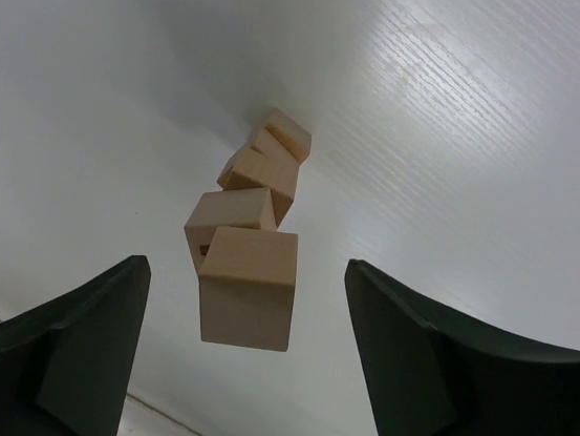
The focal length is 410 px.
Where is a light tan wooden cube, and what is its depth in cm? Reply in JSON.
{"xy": [252, 169], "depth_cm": 18.2}
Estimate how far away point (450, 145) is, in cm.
24.3
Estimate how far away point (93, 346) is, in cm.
9.7
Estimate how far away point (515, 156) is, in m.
0.24
